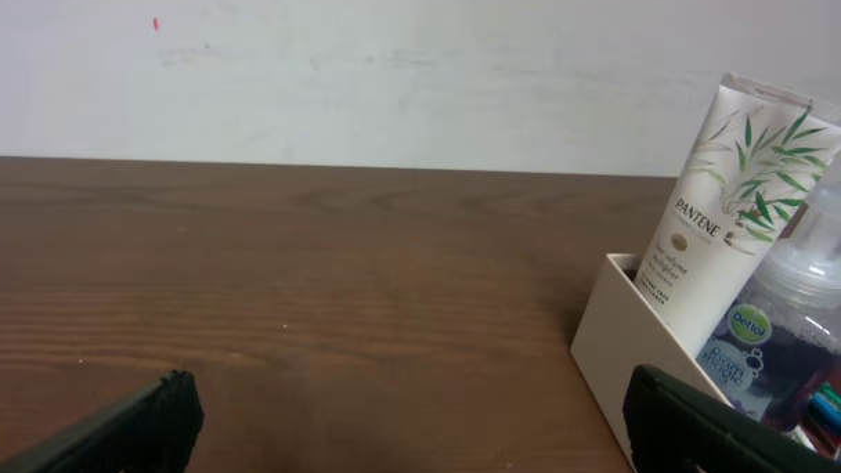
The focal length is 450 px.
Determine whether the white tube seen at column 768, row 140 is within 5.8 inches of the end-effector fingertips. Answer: nope
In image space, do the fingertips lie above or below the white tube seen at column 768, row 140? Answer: below
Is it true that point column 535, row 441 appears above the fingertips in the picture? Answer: nope
